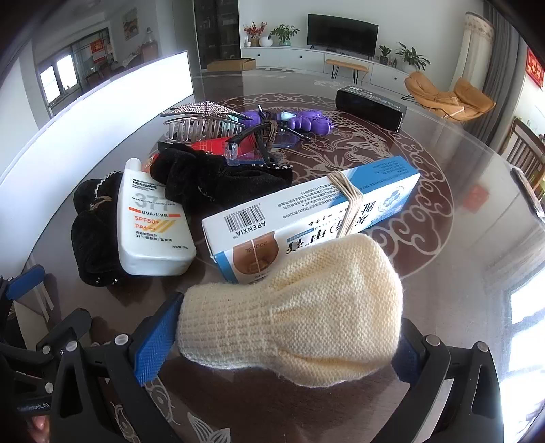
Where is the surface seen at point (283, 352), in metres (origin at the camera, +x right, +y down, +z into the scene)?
(0.003, 0.042, 0.067)

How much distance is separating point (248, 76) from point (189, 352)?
542 millimetres

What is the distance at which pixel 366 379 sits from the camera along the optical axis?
0.283 ft

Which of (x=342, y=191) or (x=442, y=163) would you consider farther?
(x=442, y=163)

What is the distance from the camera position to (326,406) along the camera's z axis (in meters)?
0.079

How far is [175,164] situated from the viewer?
0.114 metres

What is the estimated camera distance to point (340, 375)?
6.1 cm

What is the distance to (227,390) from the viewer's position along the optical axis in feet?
0.278

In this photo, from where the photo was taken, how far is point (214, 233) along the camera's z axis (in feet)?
0.292

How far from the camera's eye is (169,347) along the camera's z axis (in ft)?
0.254

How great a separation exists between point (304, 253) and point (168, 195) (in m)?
0.098

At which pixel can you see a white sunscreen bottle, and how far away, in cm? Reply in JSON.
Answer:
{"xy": [150, 222], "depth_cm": 11.1}

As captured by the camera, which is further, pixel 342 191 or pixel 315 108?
pixel 315 108

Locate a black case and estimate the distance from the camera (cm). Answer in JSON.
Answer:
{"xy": [370, 106], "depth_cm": 23.4}

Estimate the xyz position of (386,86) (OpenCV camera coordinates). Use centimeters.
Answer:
(132.2, -176.8, 178.5)

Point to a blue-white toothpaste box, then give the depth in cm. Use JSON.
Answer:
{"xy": [307, 211], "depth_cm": 9.5}

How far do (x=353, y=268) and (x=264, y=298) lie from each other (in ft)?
0.114

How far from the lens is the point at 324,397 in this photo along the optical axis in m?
0.082

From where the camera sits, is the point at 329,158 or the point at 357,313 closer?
the point at 357,313

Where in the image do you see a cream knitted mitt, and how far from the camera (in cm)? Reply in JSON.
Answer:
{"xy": [300, 307], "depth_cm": 7.0}

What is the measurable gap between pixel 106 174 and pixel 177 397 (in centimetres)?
25.3
